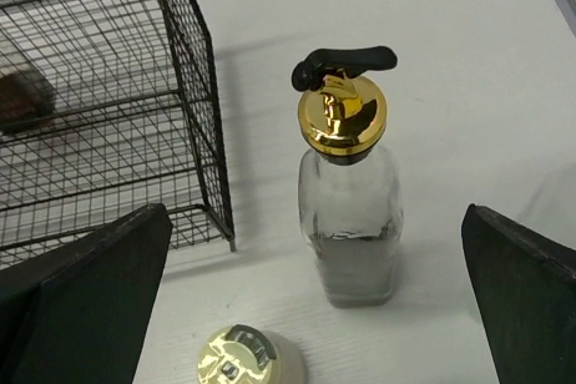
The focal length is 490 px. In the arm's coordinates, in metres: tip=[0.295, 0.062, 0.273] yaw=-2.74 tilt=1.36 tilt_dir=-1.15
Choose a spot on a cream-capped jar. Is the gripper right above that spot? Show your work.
Cream-capped jar: pixel (251, 369)
Spot straight below the gripper: (351, 339)
Offset right in the picture ≈ -0.056 m
Offset up in the picture ≈ -0.029 m
Picture right, in the arm's axes = (cos(yaw), sin(yaw)) = (cos(-2.74), sin(-2.74)) = (-0.920, -0.391)
Picture up, in the arm's axes = (-sin(yaw), cos(yaw)) = (0.391, -0.920)
Move = offset right × picture right + offset up × picture up = -0.056 × (-0.920, -0.391) + (-0.029) × (0.391, -0.920) = (0.040, 0.049) m
Goal = tip + move = (0.295, 0.062) + (0.040, 0.049) = (0.335, 0.111) m
Length of the move = √(0.040² + 0.049²) = 0.063 m
Lined up (within 0.02 m)? 0.063 ≥ 0.02, so no
